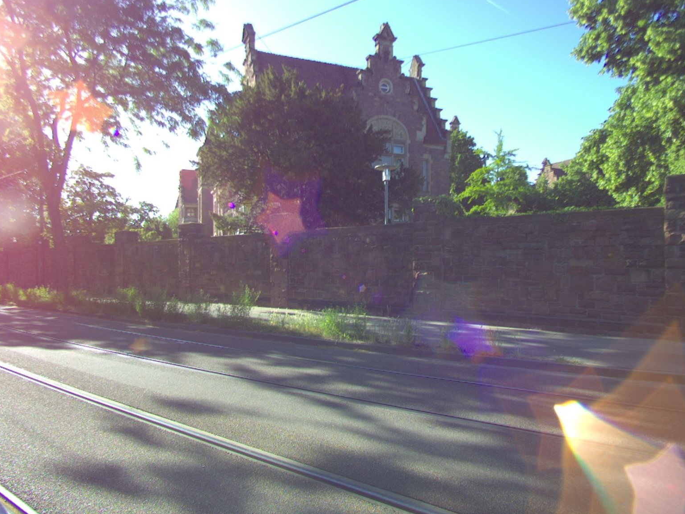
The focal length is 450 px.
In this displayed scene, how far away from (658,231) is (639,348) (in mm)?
2212

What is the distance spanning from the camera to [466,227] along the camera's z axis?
10.1m

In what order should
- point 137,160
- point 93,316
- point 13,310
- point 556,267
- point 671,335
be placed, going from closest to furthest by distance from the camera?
1. point 671,335
2. point 556,267
3. point 93,316
4. point 13,310
5. point 137,160

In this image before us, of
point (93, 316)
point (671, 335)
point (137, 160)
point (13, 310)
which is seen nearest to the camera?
point (671, 335)

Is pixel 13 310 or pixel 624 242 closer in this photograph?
pixel 624 242

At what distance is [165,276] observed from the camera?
16.9 metres

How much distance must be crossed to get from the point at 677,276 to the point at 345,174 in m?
11.1

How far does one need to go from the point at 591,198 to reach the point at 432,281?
6744 centimetres

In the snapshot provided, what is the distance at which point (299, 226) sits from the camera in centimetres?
1356

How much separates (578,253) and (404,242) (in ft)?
12.2

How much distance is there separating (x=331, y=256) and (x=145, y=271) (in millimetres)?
9433

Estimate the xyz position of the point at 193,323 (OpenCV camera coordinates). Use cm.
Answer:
(-359, 156, 1058)

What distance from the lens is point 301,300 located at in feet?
42.3

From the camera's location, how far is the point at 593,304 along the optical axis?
342 inches

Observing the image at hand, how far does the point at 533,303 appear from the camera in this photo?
931 cm

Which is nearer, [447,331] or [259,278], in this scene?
[447,331]

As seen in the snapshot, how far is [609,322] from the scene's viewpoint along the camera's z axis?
850cm

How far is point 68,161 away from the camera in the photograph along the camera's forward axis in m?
14.5

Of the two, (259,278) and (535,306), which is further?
(259,278)

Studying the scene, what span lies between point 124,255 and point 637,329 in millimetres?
18040

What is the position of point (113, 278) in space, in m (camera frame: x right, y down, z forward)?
(-10.15, 0.91, 19.24)

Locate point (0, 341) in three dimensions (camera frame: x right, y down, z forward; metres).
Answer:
(-7.10, 1.70, 8.88)

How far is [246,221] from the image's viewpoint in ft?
77.9
